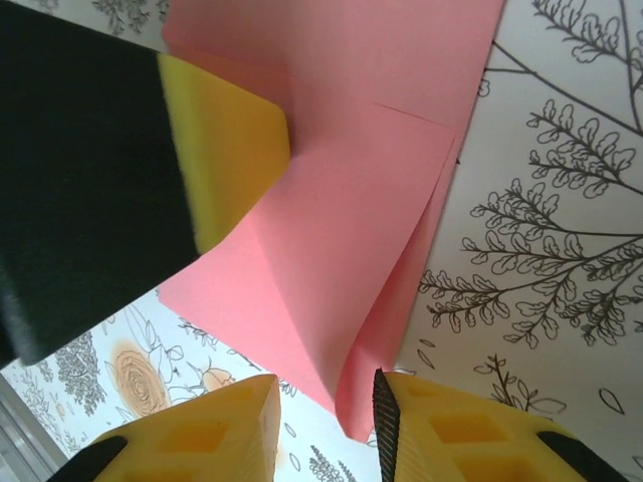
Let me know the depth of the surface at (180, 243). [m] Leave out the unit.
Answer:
0.072
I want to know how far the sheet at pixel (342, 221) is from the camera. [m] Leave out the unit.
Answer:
0.101
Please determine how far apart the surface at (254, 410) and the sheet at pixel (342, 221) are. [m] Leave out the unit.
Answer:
0.050
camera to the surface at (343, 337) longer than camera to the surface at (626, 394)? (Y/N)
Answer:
Y
